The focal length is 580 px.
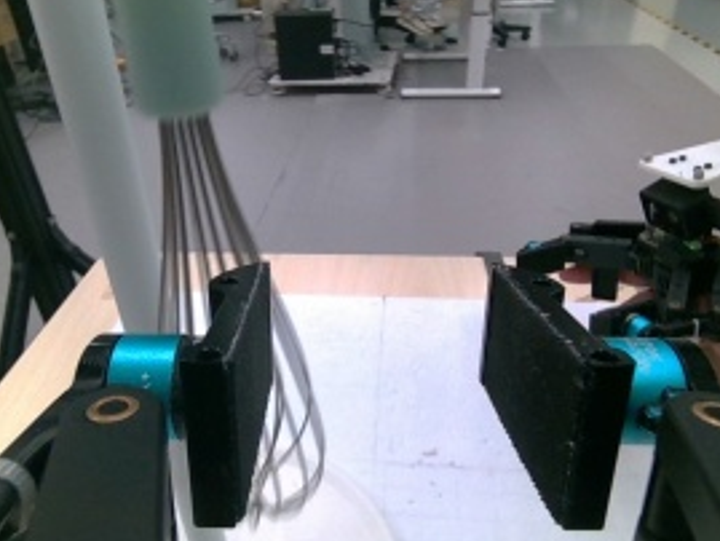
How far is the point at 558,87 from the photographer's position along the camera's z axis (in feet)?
10.164

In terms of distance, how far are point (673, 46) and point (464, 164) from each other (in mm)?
2229

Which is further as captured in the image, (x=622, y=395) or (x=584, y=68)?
(x=584, y=68)

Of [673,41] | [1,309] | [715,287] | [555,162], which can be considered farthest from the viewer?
[673,41]

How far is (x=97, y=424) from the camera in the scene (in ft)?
0.205

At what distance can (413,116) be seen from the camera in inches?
109.90

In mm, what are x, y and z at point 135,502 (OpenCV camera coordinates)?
(-21, 22, 52)

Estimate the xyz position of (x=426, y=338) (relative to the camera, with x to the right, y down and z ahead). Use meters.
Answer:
(0.058, 0.061, 0.521)

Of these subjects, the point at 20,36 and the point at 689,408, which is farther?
the point at 20,36

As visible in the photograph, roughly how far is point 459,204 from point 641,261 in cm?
165.2

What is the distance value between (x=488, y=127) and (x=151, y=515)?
2747mm

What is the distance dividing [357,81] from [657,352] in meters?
3.176

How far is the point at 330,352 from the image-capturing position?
1.662ft

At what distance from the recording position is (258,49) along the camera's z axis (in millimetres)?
3829

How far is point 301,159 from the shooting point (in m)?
2.409

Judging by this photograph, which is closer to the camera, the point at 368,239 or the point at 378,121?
the point at 368,239

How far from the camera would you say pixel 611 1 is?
484.0 centimetres

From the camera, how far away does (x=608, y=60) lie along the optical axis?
3469 mm

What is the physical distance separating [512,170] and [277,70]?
5.568 feet

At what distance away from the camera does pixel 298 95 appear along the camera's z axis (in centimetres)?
310.6

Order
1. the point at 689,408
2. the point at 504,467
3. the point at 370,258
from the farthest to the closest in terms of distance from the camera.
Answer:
the point at 370,258
the point at 504,467
the point at 689,408

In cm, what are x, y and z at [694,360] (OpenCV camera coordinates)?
(4.6, 1.3, 8.3)

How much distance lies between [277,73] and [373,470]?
126.94 inches
